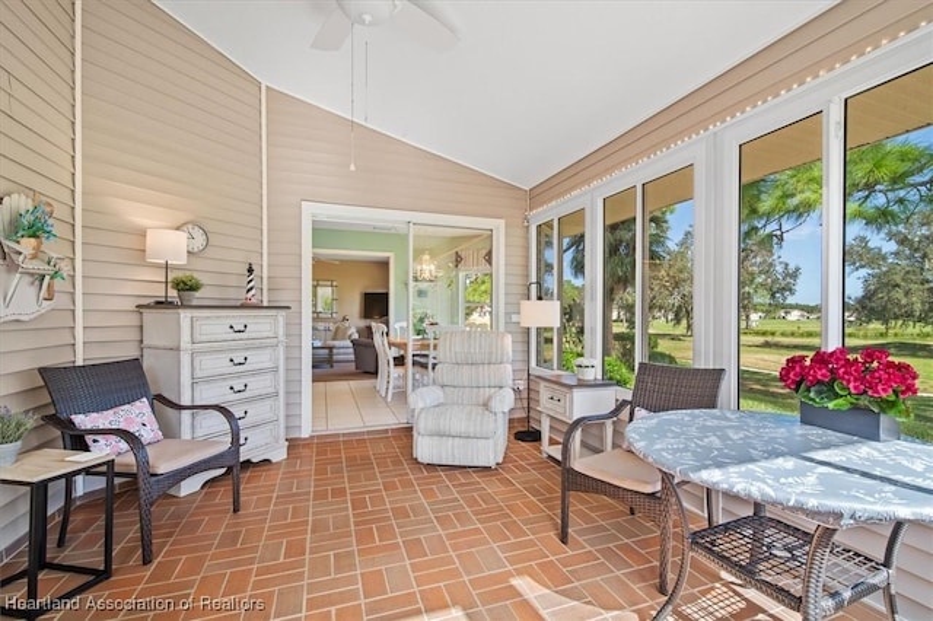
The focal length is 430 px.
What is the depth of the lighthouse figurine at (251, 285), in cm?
375.7
